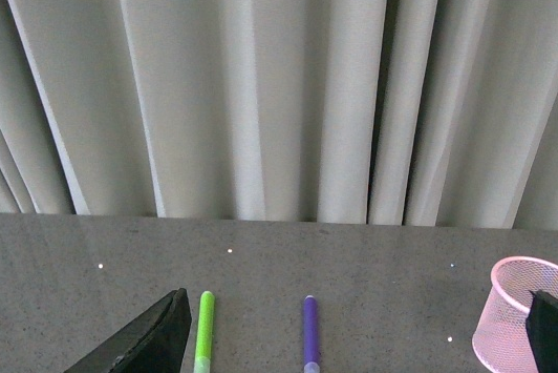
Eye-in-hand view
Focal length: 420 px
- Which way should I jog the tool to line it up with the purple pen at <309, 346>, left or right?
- Left, no doubt.
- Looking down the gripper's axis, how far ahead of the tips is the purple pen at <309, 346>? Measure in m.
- 0.238 m along the approach axis.
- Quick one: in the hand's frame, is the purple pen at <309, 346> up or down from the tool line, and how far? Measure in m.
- You'd move 0.267 m down.
